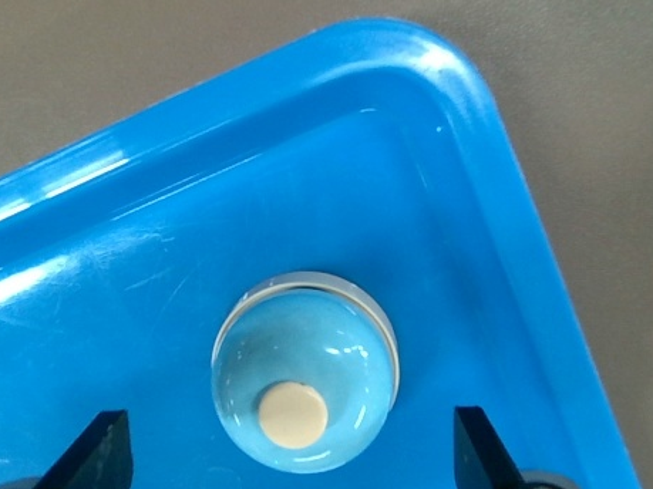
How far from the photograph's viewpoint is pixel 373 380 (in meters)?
0.171

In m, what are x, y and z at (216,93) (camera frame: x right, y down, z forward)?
(-0.032, -0.044, 0.156)

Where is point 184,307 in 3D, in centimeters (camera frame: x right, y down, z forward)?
(-5.2, 2.3, 20.2)

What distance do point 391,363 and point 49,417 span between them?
0.445ft

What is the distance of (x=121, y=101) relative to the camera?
0.630 feet

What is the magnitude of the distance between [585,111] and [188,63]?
0.445 ft

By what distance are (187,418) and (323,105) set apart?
0.127 metres

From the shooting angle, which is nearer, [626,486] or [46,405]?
[626,486]

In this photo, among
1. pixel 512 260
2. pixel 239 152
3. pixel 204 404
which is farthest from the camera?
pixel 204 404

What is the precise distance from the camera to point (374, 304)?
19.1cm

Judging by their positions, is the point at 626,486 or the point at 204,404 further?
the point at 204,404

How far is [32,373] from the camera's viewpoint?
0.693 ft

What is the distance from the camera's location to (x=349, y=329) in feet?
0.564

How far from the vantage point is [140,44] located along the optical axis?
187mm

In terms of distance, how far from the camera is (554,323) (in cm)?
16.4

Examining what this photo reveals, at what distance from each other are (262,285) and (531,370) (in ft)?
0.304

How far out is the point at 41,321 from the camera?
0.207 meters

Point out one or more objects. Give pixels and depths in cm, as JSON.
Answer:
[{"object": "bell", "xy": [306, 391], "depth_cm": 15.9}]
